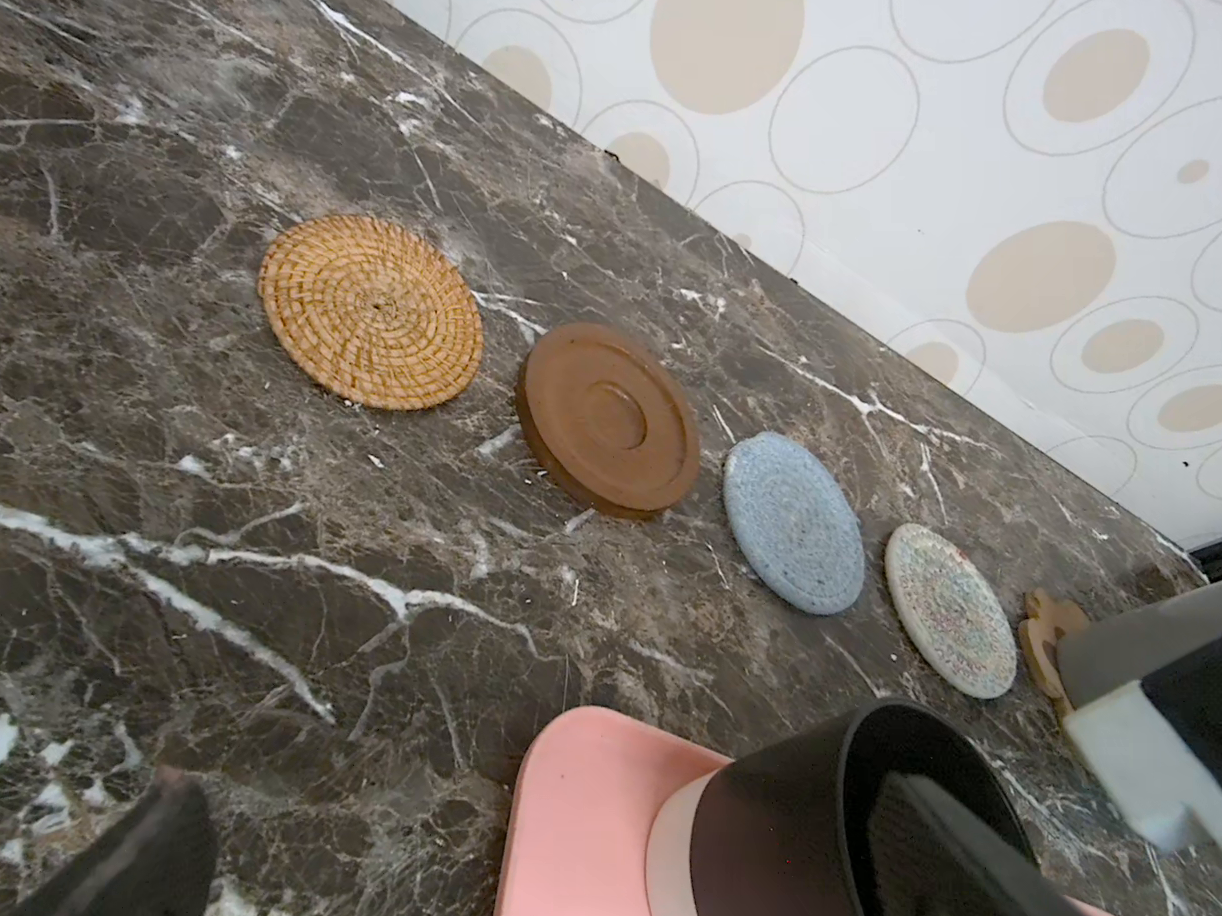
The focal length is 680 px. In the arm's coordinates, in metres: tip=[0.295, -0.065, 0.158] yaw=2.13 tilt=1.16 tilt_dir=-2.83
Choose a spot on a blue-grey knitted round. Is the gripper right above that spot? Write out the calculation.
Blue-grey knitted round: at (789, 516)
Going straight down, the gripper lands at: (292, 903)
Gap right in the picture: about 0.244 m
Gap up in the picture: about 0.182 m
Picture right, in the arm's axes = (cos(yaw), sin(yaw)) = (cos(2.13), sin(2.13)) = (-0.531, 0.848)
Picture up, in the arm's axes = (-sin(yaw), cos(yaw)) = (-0.848, -0.531)
Move = gap right * picture right + gap up * picture up = 0.244 * (-0.531, 0.848) + 0.182 * (-0.848, -0.531) = (-0.284, 0.110) m
New position = tip + move = (0.295, -0.065) + (-0.284, 0.110) = (0.011, 0.045) m
Distance to move = sqrt((-0.284)^2 + 0.110^2) = 0.305 m
Lined up (within 0.02 m)? 0.305 >= 0.02, so no
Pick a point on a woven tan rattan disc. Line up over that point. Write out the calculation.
Woven tan rattan disc: at (369, 303)
Going straight down, the gripper lands at: (292, 903)
Gap right in the picture: about -0.012 m, ignoring height (the point only appears right of the landing spot because of the viewpoint)
Gap up in the picture: about 0.222 m
Picture right, in the arm's axes = (cos(yaw), sin(yaw)) = (cos(2.13), sin(2.13)) = (-0.531, 0.848)
Picture up, in the arm's axes = (-sin(yaw), cos(yaw)) = (-0.848, -0.531)
Move = gap right * picture right + gap up * picture up = -0.012 * (-0.531, 0.848) + 0.222 * (-0.848, -0.531) = (-0.182, -0.128) m
New position = tip + move = (0.295, -0.065) + (-0.182, -0.128) = (0.113, -0.193) m
Distance to move = sqrt((-0.182)^2 + (-0.128)^2) = 0.223 m
Lined up to begin with (within 0.02 m)? 0.223 >= 0.02, so no
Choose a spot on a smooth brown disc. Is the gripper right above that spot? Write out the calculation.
Smooth brown disc: at (609, 428)
Going straight down, the gripper lands at: (292, 903)
Gap right in the picture: about 0.120 m
Gap up in the picture: about 0.199 m
Picture right, in the arm's axes = (cos(yaw), sin(yaw)) = (cos(2.13), sin(2.13)) = (-0.531, 0.848)
Picture up, in the arm's axes = (-sin(yaw), cos(yaw)) = (-0.848, -0.531)
Move = gap right * picture right + gap up * picture up = 0.120 * (-0.531, 0.848) + 0.199 * (-0.848, -0.531) = (-0.232, -0.004) m
New position = tip + move = (0.295, -0.065) + (-0.232, -0.004) = (0.063, -0.069) m
Distance to move = sqrt((-0.232)^2 + (-0.004)^2) = 0.232 m
Lined up (within 0.02 m)? 0.232 >= 0.02, so no
